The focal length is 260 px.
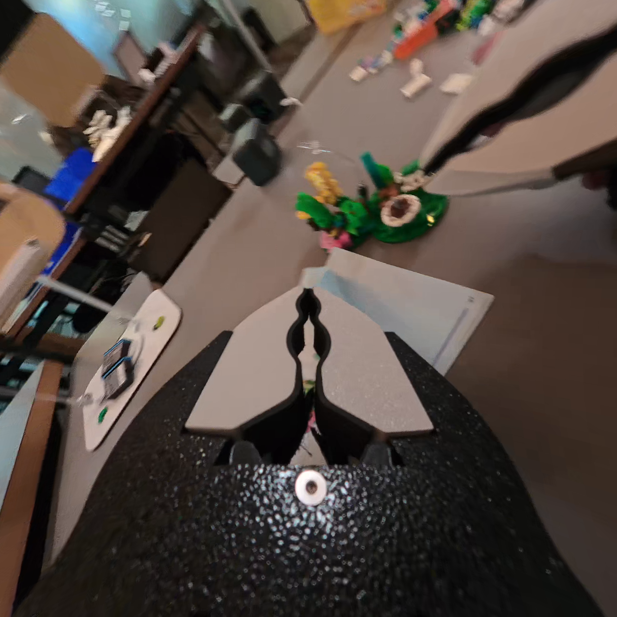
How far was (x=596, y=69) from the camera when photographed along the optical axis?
0.087 metres

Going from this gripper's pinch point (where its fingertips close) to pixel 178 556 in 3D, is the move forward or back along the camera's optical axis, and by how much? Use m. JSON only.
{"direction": "back", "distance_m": 0.102}

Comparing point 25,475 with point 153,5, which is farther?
point 153,5

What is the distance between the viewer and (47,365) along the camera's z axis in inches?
21.49

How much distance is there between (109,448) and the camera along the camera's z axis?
329 mm

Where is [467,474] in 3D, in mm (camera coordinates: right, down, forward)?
(34, 36, 55)

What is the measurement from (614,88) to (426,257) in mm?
113

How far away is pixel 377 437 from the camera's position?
0.207 feet

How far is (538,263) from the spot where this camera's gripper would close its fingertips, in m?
0.132

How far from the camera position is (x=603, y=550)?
96mm

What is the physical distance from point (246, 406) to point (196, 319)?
0.310 metres

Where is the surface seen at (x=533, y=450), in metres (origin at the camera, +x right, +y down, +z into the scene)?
(0.102, 0.064, 0.117)

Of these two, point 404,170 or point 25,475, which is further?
point 25,475

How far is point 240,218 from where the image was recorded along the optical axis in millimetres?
405

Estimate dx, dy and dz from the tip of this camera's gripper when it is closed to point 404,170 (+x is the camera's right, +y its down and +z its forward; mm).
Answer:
(77, -103, 67)

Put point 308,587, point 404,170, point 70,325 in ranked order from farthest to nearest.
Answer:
point 70,325
point 404,170
point 308,587

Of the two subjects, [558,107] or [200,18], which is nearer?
[558,107]

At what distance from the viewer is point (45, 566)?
11.65 inches

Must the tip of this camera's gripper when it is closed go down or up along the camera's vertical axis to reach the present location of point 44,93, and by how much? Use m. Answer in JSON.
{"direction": "up", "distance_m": 0.882}

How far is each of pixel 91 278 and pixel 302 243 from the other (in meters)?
1.706

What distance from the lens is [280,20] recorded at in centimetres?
370.5

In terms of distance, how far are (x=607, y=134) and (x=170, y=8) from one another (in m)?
4.305

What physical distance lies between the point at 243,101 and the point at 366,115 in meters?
0.316

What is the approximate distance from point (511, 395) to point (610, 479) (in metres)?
0.041

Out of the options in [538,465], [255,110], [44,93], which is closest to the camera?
[538,465]

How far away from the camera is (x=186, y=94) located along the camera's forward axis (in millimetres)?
1348

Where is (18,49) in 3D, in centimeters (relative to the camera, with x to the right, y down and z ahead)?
(-110.0, -98.5, 98.3)
